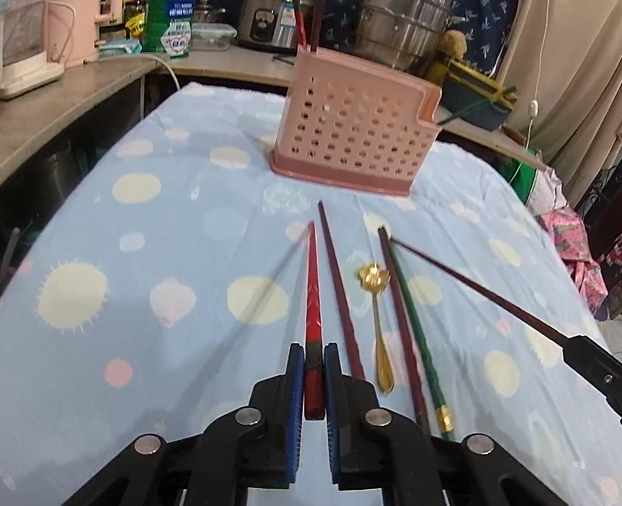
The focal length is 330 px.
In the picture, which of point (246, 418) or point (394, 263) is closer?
point (246, 418)

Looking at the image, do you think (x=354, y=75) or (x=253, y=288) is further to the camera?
(x=354, y=75)

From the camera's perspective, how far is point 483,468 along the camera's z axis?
1.97 inches

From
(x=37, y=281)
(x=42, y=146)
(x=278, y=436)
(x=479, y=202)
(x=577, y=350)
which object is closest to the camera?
(x=278, y=436)

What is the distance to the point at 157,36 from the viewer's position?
0.582 m

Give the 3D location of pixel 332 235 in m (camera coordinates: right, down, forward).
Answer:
(0.021, -0.017, 0.317)

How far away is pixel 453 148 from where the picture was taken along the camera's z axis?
656 millimetres

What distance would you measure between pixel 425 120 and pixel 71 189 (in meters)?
0.647

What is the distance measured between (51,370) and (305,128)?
0.322 metres

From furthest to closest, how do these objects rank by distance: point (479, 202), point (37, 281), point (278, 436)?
point (479, 202)
point (37, 281)
point (278, 436)

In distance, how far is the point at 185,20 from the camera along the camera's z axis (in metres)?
0.591

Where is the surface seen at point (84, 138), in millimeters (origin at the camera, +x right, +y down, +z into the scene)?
(-487, -252, 558)

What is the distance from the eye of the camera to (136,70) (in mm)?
471

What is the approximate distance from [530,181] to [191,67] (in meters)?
1.048

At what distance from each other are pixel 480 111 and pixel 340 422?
958mm

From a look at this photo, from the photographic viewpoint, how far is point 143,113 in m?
0.670

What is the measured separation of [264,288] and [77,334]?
146 mm

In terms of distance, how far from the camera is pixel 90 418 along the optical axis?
0.476 feet

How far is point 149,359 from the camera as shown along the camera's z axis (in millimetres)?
184

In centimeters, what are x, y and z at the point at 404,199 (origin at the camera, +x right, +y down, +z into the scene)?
(11.9, -6.9, 40.5)

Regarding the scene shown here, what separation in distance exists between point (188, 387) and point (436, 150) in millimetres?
602

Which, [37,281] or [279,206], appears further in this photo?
[279,206]

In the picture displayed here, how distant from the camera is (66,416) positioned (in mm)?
140
